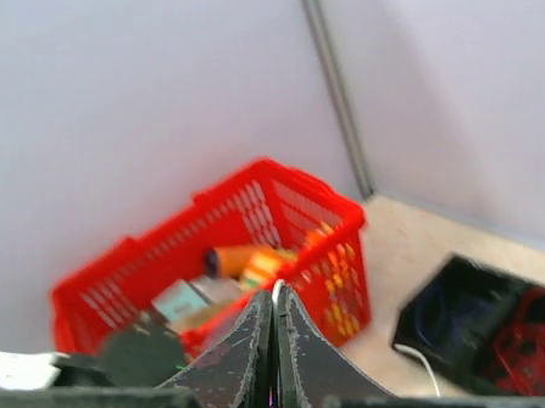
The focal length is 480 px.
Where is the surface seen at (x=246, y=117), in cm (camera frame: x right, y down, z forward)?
(-4.8, -16.4, 92.5)

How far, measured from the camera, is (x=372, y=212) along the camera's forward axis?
3.475 ft

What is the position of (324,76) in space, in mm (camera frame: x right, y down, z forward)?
(109, -263, 1000)

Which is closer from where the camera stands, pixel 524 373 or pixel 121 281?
pixel 524 373

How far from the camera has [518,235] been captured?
0.842 metres

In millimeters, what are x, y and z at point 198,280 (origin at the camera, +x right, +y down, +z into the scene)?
(-139, 144, 893)

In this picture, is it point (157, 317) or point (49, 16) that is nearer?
point (49, 16)

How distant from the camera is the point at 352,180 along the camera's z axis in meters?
1.131

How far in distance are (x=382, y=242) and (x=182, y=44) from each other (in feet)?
1.737

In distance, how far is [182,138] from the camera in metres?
0.862

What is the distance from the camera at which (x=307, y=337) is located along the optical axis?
3.95 inches

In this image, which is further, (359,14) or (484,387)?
(359,14)

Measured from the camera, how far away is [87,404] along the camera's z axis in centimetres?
3.3

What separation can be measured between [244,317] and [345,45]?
2.975 ft

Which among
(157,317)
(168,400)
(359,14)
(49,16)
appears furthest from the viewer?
(359,14)

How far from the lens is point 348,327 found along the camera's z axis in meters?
0.764

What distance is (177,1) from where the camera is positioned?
2.608 ft

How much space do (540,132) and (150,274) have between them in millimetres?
680

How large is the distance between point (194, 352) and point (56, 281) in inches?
13.67

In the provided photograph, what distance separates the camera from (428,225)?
95.7cm

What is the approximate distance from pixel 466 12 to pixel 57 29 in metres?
0.592

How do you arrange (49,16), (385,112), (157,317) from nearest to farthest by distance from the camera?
1. (49,16)
2. (157,317)
3. (385,112)

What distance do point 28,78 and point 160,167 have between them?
242 millimetres
